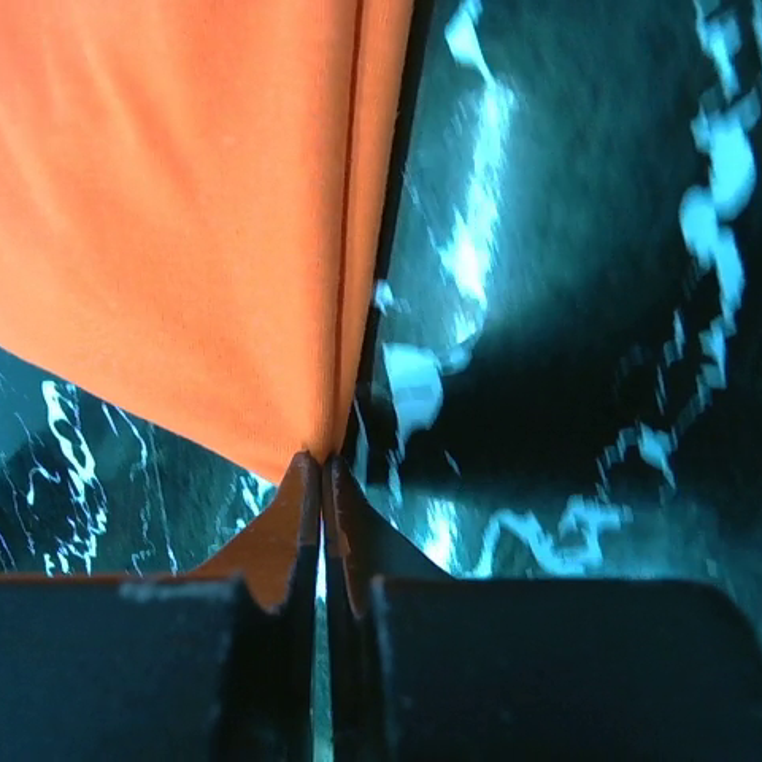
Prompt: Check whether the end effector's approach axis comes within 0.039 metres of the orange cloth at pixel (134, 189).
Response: No.

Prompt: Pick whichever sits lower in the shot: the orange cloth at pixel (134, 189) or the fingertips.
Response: The fingertips.

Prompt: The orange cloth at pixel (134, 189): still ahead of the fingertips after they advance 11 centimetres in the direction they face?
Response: No.

